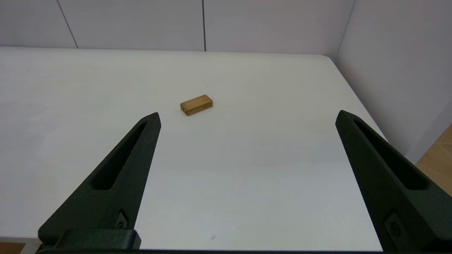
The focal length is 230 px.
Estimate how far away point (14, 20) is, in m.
0.659
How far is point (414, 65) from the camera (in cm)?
41.3
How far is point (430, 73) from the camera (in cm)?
38.2
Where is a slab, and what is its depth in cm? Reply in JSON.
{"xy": [196, 104], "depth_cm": 48.9}
